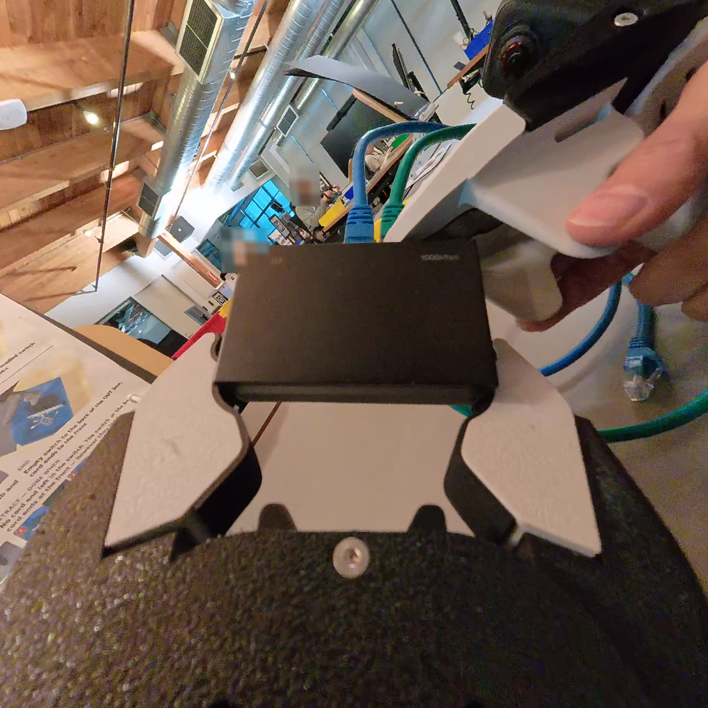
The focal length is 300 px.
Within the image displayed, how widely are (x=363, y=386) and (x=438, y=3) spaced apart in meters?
7.187

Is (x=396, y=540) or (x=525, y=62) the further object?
(x=525, y=62)

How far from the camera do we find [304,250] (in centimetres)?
10.3

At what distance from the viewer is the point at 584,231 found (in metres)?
0.086

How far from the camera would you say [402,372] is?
0.085m

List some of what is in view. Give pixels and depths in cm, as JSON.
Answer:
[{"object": "black switch", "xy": [354, 314], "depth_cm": 9.3}]

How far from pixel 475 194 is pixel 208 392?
107mm

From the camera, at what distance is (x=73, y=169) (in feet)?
11.941

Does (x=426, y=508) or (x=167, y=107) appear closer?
(x=426, y=508)

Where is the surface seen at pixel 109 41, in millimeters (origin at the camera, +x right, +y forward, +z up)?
(-2509, 3050, 3205)

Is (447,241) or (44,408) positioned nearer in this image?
(447,241)

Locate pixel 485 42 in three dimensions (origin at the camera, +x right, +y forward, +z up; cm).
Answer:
(103.0, 233.4, 244.4)

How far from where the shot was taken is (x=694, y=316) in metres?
0.117

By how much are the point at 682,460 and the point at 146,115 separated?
638.0 centimetres

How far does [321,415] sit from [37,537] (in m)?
0.334

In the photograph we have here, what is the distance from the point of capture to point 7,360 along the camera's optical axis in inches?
14.43

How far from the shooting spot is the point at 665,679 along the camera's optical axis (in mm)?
40

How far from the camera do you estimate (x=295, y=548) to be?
0.165 feet
